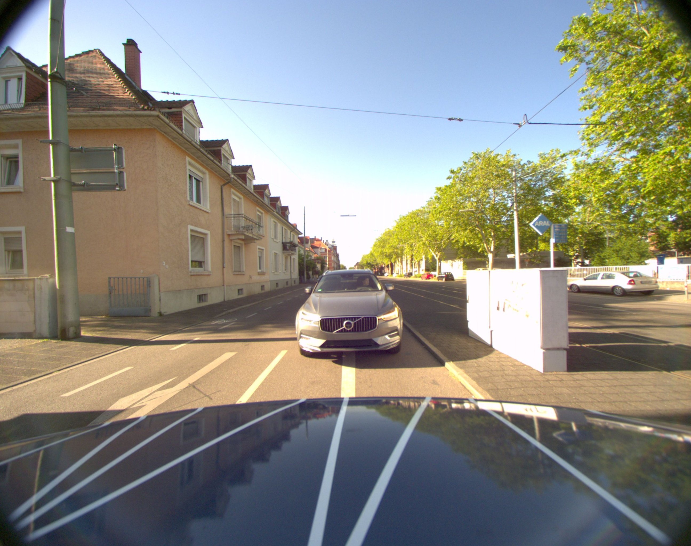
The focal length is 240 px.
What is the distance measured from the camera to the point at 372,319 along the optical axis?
13.0 ft

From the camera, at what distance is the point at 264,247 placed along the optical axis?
20.8m

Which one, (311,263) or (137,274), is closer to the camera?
(137,274)

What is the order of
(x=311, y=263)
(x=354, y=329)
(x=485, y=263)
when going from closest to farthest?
(x=354, y=329) → (x=311, y=263) → (x=485, y=263)

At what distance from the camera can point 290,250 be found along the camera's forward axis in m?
27.0

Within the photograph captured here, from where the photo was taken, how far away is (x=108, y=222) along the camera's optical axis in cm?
920

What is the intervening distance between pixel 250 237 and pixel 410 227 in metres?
34.7

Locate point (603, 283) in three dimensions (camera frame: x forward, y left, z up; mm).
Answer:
(14535, -15402, -465)

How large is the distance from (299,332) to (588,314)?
9397 mm

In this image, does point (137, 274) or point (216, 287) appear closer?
point (137, 274)

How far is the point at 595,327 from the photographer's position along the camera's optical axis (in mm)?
6124

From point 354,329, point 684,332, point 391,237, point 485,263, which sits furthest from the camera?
point 391,237

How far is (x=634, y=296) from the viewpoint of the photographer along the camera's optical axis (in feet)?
45.7

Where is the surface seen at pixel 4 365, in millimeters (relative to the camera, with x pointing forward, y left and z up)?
(4662, 6587, -1726)

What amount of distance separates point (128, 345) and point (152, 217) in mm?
5303

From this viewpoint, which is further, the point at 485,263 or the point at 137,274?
the point at 485,263

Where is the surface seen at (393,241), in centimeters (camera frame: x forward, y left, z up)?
(7389, -1407, 1024)

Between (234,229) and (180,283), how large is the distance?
5041 millimetres

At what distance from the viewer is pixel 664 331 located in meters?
5.69

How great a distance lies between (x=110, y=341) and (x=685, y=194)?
26966mm

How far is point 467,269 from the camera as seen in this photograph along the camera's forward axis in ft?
138

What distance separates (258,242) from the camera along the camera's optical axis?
63.7ft

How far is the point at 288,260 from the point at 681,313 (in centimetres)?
2798
